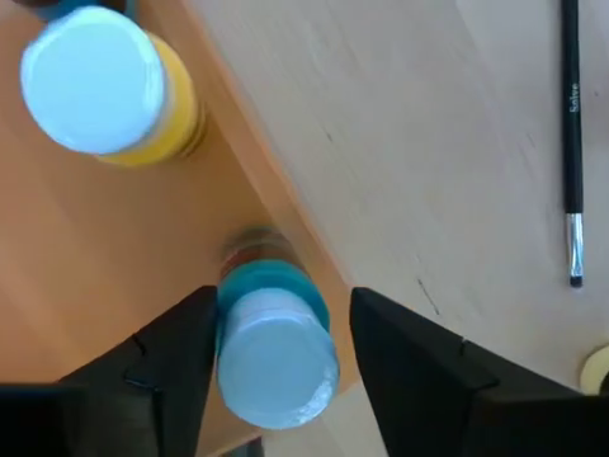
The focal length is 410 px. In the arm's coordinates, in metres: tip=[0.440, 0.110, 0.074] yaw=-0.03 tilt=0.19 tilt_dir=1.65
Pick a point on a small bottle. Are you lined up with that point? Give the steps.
Small bottle: pixel (279, 367)
Spot straight below the gripper: (282, 304)
Offset right in the picture: about -0.002 m
Offset up in the picture: about -0.006 m
Picture right, in the arm's axes = (cos(yaw), sin(yaw)) = (cos(-0.03), sin(-0.03)) = (1.000, -0.030)
Picture up, in the arm's axes = (-sin(yaw), cos(yaw)) = (0.030, 1.000)
Move = offset right * picture right + offset up * picture up = -0.002 * (1.000, -0.030) + (-0.006) * (0.030, 1.000) = (-0.002, -0.006) m
Goal = tip + move = (0.440, 0.110) + (-0.002, -0.006) = (0.438, 0.104) m
Distance to move = sqrt((-0.002)^2 + (-0.006)^2) = 0.006 m
Lined up (within 0.02 m)? 0.006 < 0.02, so yes
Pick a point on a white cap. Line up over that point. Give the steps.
White cap: pixel (93, 70)
Spot straight below the gripper: (282, 304)
Offset right in the picture: about -0.037 m
Offset up in the picture: about 0.054 m
Picture right, in the arm's axes = (cos(yaw), sin(yaw)) = (cos(-0.03), sin(-0.03)) = (1.000, -0.030)
Picture up, in the arm's axes = (-sin(yaw), cos(yaw)) = (0.030, 1.000)
Move = offset right * picture right + offset up * picture up = -0.037 * (1.000, -0.030) + 0.054 * (0.030, 1.000) = (-0.035, 0.055) m
Goal = tip + move = (0.440, 0.110) + (-0.035, 0.055) = (0.405, 0.165) m
Distance to move = sqrt((-0.035)^2 + 0.055^2) = 0.065 m
Lined up to begin with (within 0.02 m)? 0.065 >= 0.02, so no
